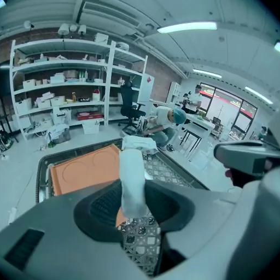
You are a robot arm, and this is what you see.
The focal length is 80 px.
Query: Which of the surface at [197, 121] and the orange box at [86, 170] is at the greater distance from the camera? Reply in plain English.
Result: I'd go with the surface at [197, 121].
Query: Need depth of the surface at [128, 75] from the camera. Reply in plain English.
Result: It's 2.25 m away.
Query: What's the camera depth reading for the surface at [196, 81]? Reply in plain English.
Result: Maybe 3.77 m.
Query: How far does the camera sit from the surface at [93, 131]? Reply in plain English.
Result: It's roughly 1.61 m from the lens.
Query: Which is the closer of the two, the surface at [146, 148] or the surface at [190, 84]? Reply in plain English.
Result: The surface at [146, 148] is closer to the camera.
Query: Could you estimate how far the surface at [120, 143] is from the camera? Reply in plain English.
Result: Looks like 0.48 m.
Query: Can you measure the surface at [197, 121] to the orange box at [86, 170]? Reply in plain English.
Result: I get 1.69 m.
